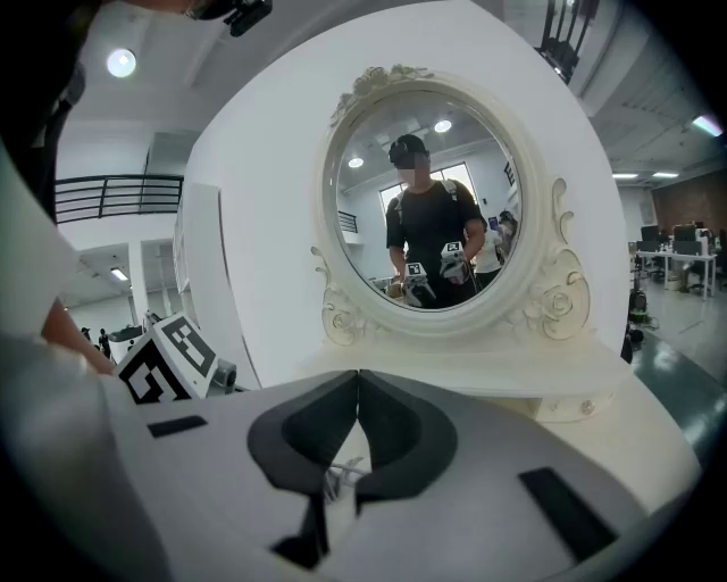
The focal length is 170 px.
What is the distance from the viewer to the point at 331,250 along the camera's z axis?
17.56 inches

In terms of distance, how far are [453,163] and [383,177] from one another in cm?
16.5

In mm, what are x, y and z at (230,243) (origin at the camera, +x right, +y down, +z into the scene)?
(-780, -253, 844)

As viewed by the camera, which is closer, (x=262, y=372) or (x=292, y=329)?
(x=292, y=329)

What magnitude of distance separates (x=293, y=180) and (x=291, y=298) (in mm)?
404

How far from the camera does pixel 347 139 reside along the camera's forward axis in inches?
15.33

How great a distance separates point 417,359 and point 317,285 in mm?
342

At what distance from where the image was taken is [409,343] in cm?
38.9

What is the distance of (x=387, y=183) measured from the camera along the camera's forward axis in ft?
1.23

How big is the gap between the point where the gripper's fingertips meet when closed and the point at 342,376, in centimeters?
1.2

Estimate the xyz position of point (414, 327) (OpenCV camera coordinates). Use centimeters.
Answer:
(11.4, 9.2, 37.0)

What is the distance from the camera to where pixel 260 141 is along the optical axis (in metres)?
0.56

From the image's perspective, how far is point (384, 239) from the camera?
404 millimetres

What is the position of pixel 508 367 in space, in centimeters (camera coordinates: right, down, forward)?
(27.4, 15.3, 24.9)

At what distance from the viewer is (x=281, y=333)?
679mm

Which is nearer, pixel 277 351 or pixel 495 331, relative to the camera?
pixel 495 331

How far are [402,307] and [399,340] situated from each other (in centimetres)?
8.1

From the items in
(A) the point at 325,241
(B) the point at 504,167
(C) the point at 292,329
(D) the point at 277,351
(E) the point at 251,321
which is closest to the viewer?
(B) the point at 504,167

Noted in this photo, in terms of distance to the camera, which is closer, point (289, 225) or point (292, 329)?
point (289, 225)

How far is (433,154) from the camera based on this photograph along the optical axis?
0.31 m

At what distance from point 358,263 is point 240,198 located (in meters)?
0.77

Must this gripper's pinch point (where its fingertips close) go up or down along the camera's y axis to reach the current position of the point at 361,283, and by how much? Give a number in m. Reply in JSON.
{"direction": "up", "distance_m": 0.061}

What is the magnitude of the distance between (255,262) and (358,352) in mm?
606

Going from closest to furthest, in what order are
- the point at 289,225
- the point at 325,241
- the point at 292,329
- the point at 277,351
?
1. the point at 325,241
2. the point at 289,225
3. the point at 292,329
4. the point at 277,351

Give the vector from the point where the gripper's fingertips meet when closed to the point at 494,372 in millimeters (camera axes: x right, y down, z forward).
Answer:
(249, 104, 145)

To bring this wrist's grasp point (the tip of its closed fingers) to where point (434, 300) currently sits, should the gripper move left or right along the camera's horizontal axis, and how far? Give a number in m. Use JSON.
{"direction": "right", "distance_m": 0.169}

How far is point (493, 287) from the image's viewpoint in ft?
0.95
